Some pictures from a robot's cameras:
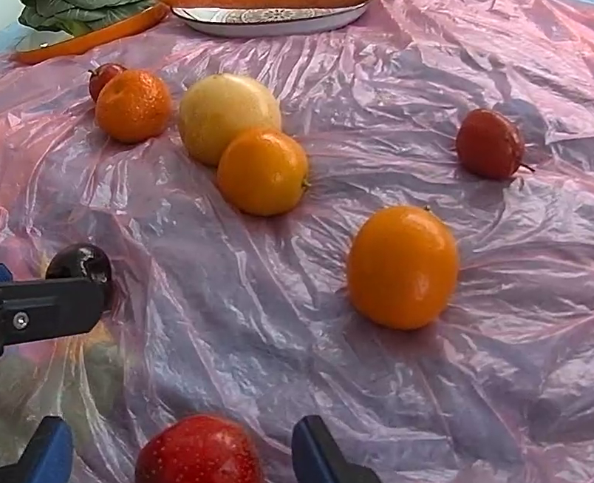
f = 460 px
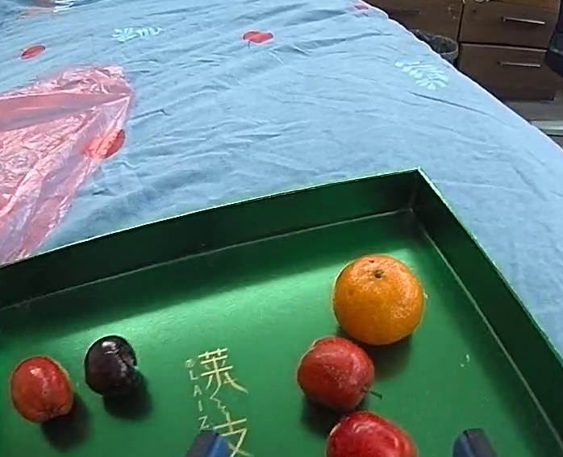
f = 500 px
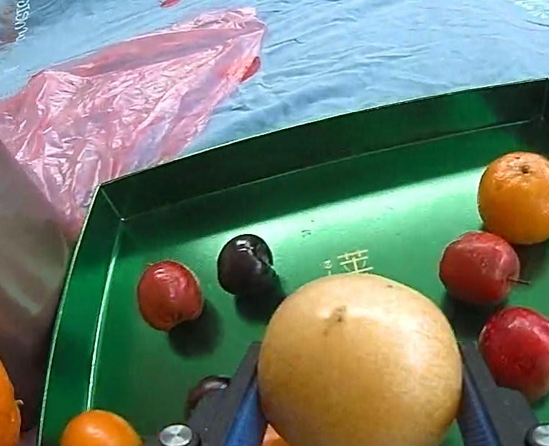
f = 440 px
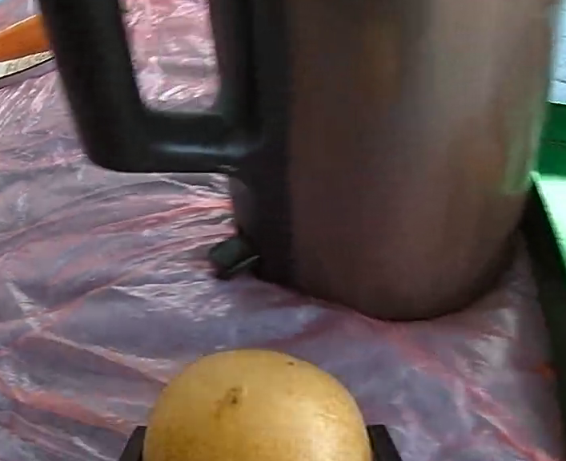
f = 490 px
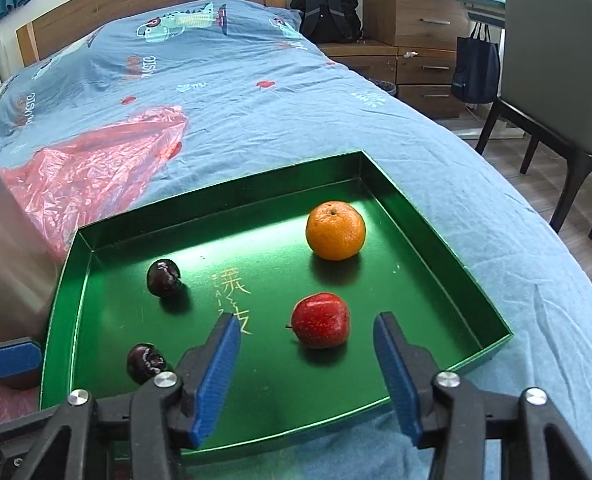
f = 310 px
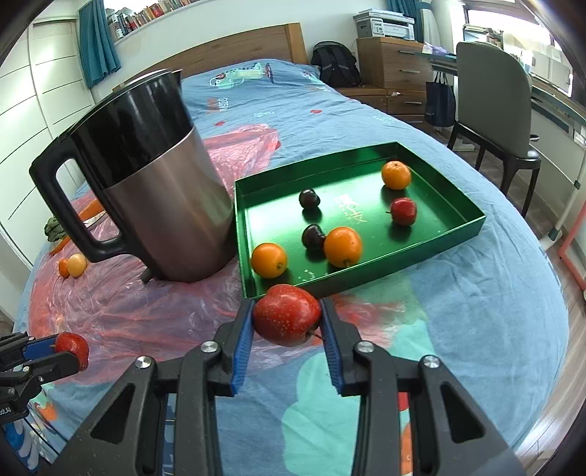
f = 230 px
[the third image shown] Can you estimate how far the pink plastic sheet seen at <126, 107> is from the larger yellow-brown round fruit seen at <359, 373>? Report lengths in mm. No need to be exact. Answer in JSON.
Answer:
{"estimate_mm": 363}
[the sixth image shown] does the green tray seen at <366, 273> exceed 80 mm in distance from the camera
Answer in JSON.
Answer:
{"estimate": true}
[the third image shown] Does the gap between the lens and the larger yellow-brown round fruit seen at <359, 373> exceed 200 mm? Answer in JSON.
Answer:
{"estimate": false}
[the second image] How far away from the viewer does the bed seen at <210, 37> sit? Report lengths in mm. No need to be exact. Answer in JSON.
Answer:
{"estimate_mm": 645}
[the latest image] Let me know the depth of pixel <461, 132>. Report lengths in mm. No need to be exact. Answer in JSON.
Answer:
{"estimate_mm": 730}
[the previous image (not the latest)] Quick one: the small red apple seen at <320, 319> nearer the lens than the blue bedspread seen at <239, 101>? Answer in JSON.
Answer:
{"estimate": true}
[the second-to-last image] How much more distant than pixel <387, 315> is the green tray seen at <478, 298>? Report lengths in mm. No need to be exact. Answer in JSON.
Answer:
{"estimate_mm": 59}
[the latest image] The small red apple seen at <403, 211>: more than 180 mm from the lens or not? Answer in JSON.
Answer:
{"estimate": true}
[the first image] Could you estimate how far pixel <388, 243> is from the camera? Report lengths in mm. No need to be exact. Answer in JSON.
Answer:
{"estimate_mm": 147}
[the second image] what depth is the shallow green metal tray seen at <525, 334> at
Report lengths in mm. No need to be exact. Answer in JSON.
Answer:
{"estimate_mm": 216}
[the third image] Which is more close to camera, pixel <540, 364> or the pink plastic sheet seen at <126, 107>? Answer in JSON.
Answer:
{"estimate": "pixel <540, 364>"}
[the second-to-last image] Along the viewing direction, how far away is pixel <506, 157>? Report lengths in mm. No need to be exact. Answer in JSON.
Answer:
{"estimate_mm": 1282}
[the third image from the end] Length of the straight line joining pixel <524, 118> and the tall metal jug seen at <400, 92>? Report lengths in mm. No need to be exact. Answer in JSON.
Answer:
{"estimate_mm": 52}
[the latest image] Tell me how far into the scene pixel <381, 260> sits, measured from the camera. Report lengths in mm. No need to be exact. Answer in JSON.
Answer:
{"estimate_mm": 196}
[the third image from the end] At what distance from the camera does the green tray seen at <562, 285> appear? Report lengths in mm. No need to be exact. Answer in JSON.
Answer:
{"estimate_mm": 188}
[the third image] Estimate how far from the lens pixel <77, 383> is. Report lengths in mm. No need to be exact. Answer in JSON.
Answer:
{"estimate_mm": 194}
